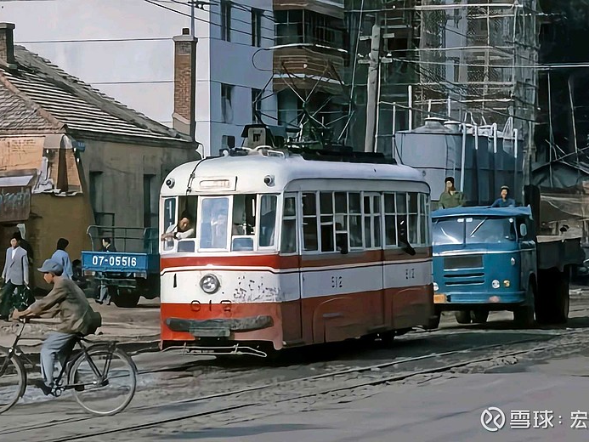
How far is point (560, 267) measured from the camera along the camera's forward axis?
2664cm

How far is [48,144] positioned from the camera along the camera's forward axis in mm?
35758

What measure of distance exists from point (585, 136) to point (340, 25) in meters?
17.5

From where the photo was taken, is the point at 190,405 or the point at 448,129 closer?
the point at 190,405

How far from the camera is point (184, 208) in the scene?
18.4 meters

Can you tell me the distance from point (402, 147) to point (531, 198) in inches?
196

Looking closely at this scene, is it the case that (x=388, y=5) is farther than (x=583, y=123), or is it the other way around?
(x=583, y=123)

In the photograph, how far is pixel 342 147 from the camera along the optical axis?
22.0 metres

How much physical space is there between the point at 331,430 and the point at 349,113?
3270 cm

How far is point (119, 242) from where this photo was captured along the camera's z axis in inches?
1490

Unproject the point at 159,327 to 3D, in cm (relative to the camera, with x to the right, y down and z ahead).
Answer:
(-240, 190, 2576)

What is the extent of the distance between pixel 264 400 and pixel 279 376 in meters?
2.58

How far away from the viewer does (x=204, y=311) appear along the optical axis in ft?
58.3

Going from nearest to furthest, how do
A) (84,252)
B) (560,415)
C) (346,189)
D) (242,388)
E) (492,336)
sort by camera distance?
(560,415), (242,388), (346,189), (492,336), (84,252)

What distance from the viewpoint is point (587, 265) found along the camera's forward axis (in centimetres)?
4563

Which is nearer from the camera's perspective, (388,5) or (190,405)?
(190,405)

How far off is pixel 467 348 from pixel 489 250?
13.6 ft

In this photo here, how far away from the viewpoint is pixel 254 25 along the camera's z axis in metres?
46.3

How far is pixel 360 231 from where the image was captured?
19.7m

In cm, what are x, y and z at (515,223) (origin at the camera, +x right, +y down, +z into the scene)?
(380, 4, 2492)

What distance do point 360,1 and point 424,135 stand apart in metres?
7.82

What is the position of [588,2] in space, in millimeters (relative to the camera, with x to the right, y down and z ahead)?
(12838, -9517, 63268)

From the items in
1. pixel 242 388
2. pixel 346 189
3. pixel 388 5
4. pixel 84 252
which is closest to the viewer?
pixel 242 388
